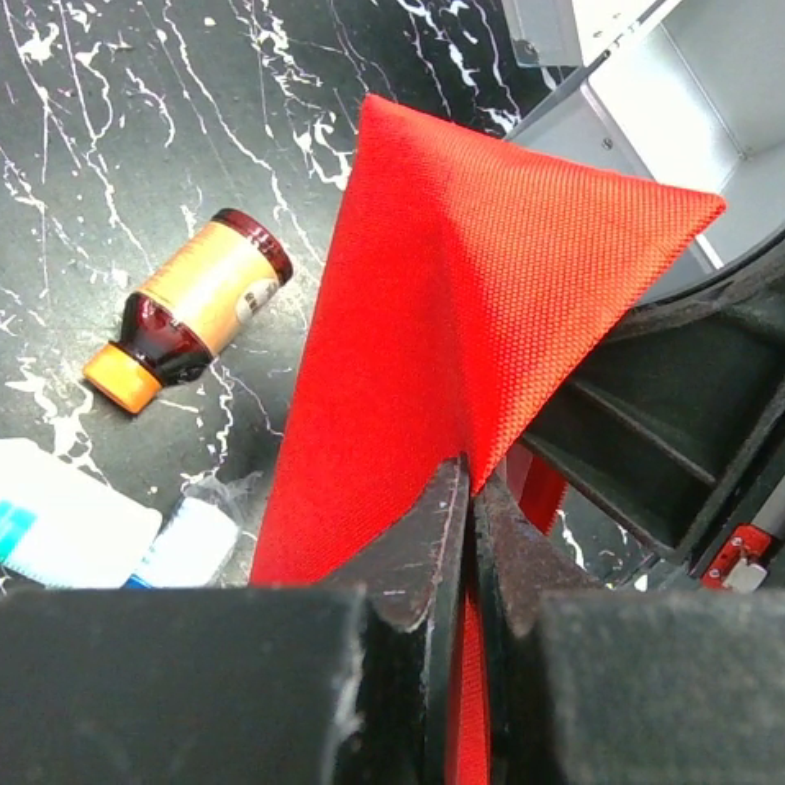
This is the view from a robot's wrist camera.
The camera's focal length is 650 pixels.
The physical width of the orange label comes out to 2 inches.
